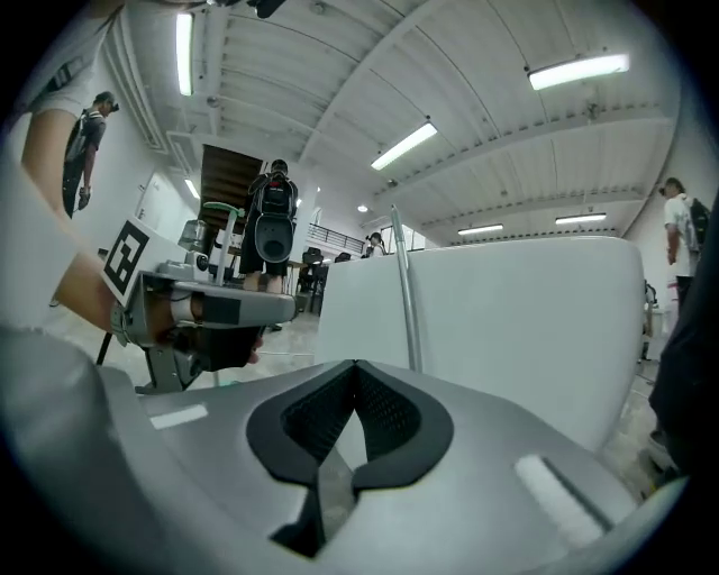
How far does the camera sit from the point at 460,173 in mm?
2356

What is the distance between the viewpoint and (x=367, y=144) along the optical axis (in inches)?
86.17

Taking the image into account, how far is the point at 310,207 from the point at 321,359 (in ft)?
10.154

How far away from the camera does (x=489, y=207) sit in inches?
116.75

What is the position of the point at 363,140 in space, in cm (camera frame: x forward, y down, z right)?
(213.3, -218.8, 7.5)

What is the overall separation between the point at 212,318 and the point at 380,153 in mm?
3117

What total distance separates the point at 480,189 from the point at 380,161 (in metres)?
2.027

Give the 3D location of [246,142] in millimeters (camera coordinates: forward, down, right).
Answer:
(2010, -2373, -1872)

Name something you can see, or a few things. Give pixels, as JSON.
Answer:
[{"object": "handle", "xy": [408, 303]}]

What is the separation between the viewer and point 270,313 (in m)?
0.132

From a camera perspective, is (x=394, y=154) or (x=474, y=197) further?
(x=474, y=197)

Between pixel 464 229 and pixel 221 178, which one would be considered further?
pixel 464 229

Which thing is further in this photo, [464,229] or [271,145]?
[464,229]

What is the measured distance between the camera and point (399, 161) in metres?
2.447

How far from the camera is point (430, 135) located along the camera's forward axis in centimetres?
154.3

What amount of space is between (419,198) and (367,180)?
3.958 ft

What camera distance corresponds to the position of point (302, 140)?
2.221 m

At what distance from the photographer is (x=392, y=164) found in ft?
8.398
